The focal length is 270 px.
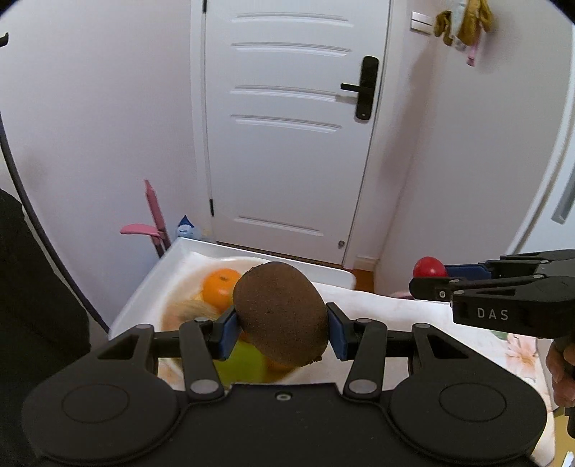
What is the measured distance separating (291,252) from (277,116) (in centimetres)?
77.3

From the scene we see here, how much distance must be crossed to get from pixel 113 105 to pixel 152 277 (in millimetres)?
678

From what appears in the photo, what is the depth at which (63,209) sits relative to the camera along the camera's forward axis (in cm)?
55.0

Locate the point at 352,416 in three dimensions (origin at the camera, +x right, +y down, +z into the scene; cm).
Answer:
(1.5, 3.8, 5.0)

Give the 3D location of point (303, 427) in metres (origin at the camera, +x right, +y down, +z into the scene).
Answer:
(0.004, 0.038, 0.048)

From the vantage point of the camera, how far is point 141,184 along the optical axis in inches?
35.57

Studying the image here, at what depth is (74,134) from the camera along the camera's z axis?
0.52 meters

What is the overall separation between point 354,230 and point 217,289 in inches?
45.18

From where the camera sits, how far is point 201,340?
8.7 cm

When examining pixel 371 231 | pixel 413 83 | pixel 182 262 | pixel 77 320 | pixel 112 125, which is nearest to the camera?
pixel 182 262

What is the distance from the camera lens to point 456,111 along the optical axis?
58.7 cm

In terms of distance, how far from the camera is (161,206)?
1.07 m

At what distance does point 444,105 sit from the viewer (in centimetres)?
67.2

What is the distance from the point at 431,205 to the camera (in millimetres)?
778

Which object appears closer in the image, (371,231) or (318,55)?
(318,55)

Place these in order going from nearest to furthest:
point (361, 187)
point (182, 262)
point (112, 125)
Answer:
point (182, 262) < point (112, 125) < point (361, 187)

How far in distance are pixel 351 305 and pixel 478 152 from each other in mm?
486

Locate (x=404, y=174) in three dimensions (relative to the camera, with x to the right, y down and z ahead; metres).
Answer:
(0.551, -0.339, 1.100)

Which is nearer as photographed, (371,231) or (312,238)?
(371,231)

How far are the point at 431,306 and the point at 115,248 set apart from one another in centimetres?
95.2

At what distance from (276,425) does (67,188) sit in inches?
31.91

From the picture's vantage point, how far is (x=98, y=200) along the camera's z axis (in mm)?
693

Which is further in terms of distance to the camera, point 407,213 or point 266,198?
point 266,198
